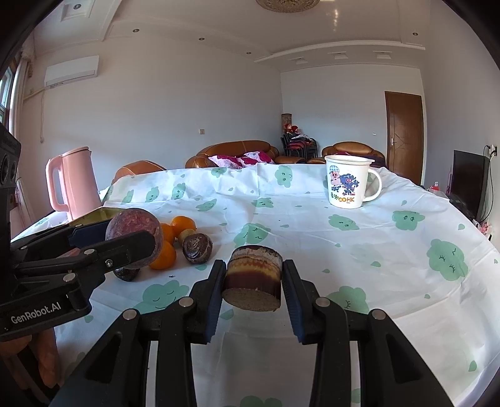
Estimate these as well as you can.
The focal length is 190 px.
[request] Which way does the brown layered cake slice at pixel (252, 283) have to go in the picture to reach the white cartoon mug at pixel (346, 171)? Up or down?
[reply] up
[request] To end up at the brown layered cake slice at pixel (252, 283), should the white cartoon mug at pixel (346, 171) be nudged left or right?
[reply] left
[request] For grasp planning: is the width of the brown layered cake slice at pixel (252, 283) more than 0.02 m?
[reply] yes
[request] Looking at the white cartoon mug at pixel (346, 171), would the brown layered cake slice at pixel (252, 283) have to come closer to the camera or go farther from it to end up there?
[reply] farther
